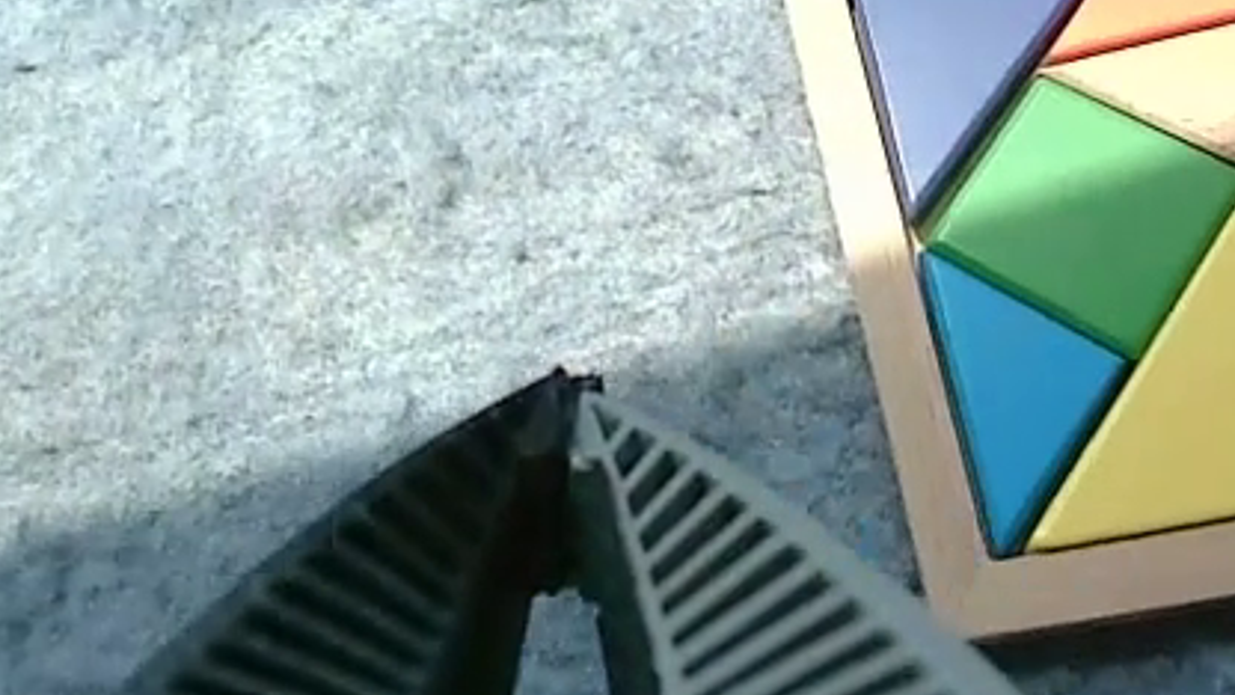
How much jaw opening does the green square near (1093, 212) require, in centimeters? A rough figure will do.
4 cm

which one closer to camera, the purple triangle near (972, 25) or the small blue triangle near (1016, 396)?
The small blue triangle

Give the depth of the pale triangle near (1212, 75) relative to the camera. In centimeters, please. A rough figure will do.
22 cm

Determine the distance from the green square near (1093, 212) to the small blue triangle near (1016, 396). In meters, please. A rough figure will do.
0.03 m

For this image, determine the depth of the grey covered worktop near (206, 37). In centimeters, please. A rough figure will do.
27 cm

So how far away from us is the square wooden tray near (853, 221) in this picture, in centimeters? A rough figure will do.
22 cm

